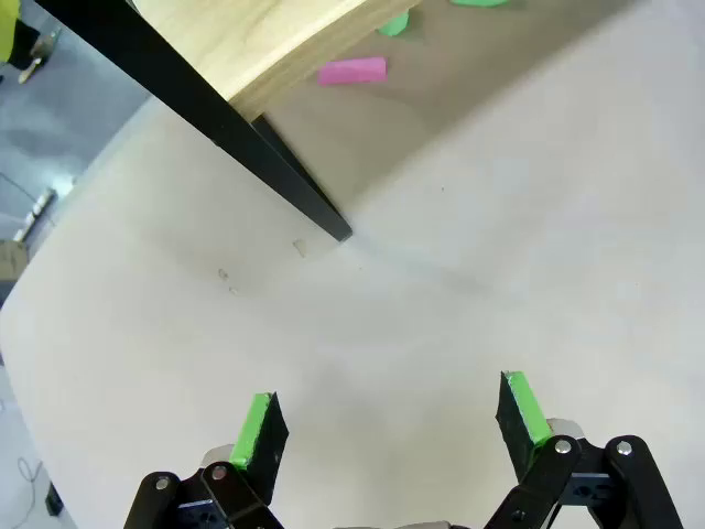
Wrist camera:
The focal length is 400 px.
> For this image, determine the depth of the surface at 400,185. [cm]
approximately 25.1cm
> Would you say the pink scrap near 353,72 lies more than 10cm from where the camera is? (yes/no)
yes
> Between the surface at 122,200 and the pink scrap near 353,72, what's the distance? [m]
approximately 0.218m
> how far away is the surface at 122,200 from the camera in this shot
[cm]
approximately 30.0cm
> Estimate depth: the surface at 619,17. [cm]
approximately 23.1cm
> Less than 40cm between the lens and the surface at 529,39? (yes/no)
yes
